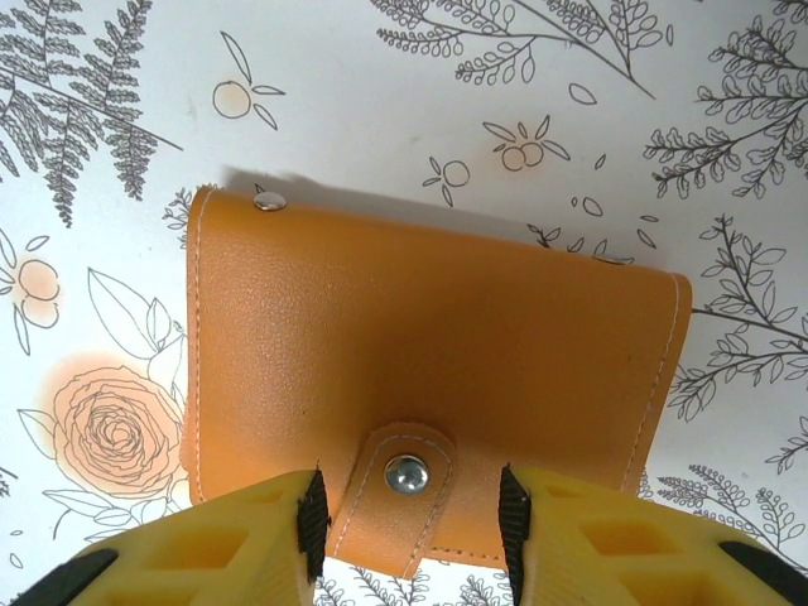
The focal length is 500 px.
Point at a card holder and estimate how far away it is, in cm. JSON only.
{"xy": [429, 328], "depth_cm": 9.6}
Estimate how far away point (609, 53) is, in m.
0.101
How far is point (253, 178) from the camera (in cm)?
11.2
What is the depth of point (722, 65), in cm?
10.0
